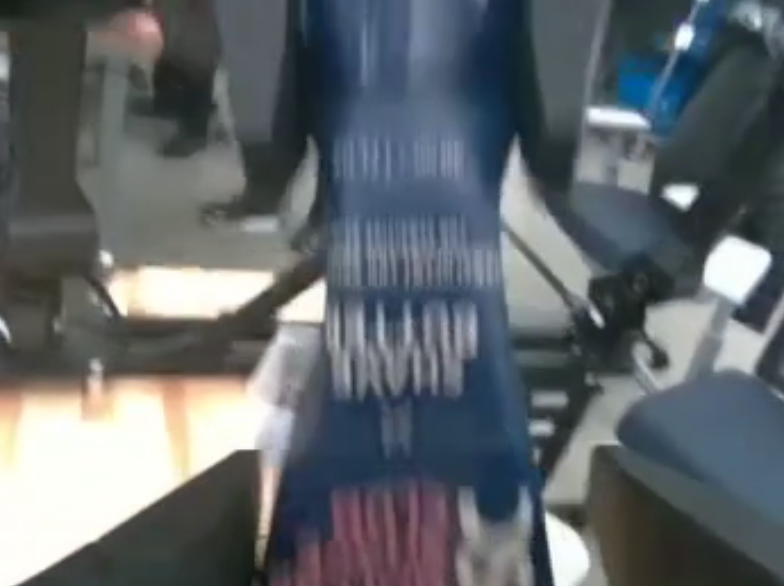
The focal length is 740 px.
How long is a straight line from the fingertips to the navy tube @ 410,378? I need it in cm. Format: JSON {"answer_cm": 2.6}
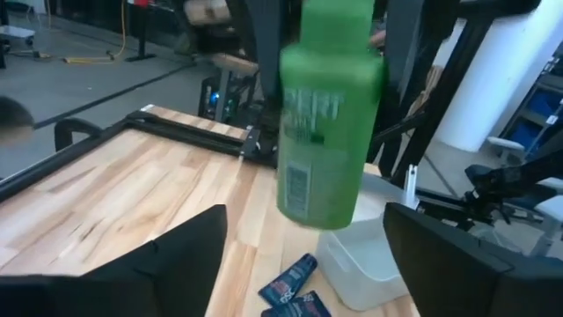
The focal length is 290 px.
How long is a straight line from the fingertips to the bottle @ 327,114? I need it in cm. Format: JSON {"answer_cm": 3.7}
